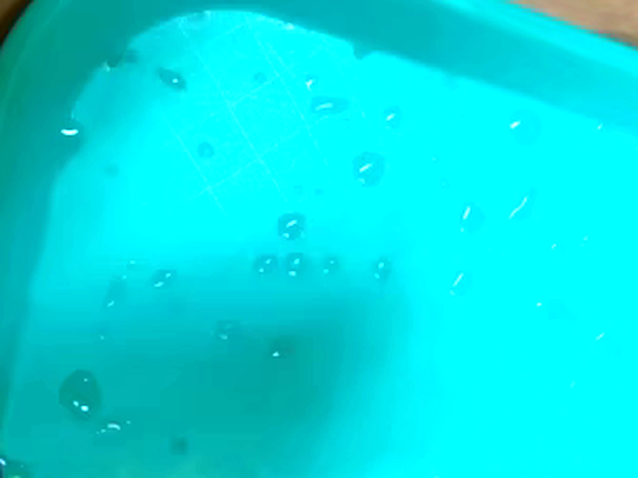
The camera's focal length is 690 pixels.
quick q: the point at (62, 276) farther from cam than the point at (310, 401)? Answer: nope
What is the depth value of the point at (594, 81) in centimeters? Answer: 17.1 cm
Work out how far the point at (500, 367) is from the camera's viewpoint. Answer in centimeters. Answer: 18.2 cm
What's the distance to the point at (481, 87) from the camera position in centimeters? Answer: 16.6 cm
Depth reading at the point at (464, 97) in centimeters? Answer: 16.5 cm
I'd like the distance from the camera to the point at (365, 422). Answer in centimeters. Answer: 17.2 cm
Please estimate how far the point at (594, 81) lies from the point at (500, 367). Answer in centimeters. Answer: 7.8 cm
